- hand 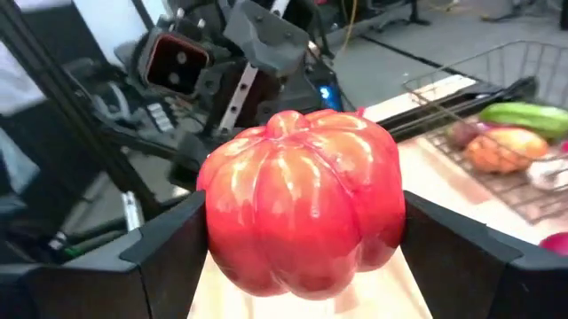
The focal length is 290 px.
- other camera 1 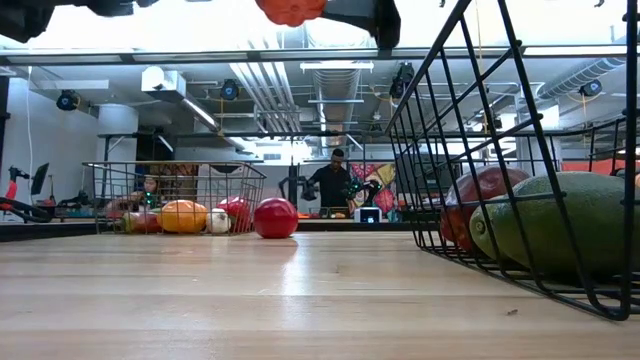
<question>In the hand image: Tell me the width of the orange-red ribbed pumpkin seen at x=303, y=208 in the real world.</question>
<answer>Close to 6.2 cm.</answer>
